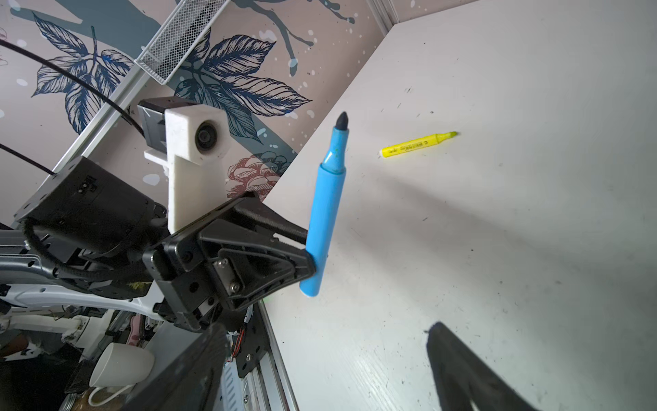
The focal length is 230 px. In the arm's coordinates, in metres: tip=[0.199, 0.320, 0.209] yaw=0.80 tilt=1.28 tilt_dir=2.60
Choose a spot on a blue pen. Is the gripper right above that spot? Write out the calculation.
Blue pen: at (332, 172)
Going straight down, the gripper lands at: (455, 382)
Offset right in the image ≈ 0.019 m (measured in the arm's xy plane; from this camera angle, the point appears left of the landing spot)
Offset up in the image ≈ 0.063 m
Image right, in the arm's axes = (cos(yaw), sin(yaw)) = (cos(0.80), sin(0.80)) = (0.697, 0.717)
Image up, in the arm's axes = (-sin(yaw), cos(yaw)) = (-0.717, 0.697)
Move = offset right × image right + offset up × image up = 0.019 × (0.697, 0.717) + 0.063 × (-0.717, 0.697) = (-0.032, 0.058) m
New position = tip + move = (0.199, 0.320) + (-0.032, 0.058) = (0.167, 0.378) m
Length of the move = √((-0.032)² + 0.058²) = 0.066 m
Lined up (within 0.02 m)? 0.066 ≥ 0.02, so no
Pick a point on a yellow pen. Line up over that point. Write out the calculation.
Yellow pen: at (434, 139)
Going straight down, the gripper lands at: (455, 382)
Offset right in the image ≈ 0.074 m (measured in the arm's xy plane; from this camera angle, the point appears left of the landing spot)
Offset up in the image ≈ 0.277 m
Image right, in the arm's axes = (cos(yaw), sin(yaw)) = (cos(0.80), sin(0.80)) = (0.697, 0.717)
Image up, in the arm's axes = (-sin(yaw), cos(yaw)) = (-0.717, 0.697)
Move = offset right × image right + offset up × image up = 0.074 × (0.697, 0.717) + 0.277 × (-0.717, 0.697) = (-0.147, 0.246) m
New position = tip + move = (0.199, 0.320) + (-0.147, 0.246) = (0.052, 0.566) m
Length of the move = √((-0.147)² + 0.246²) = 0.287 m
Already lined up (within 0.02 m)? 0.287 ≥ 0.02, so no
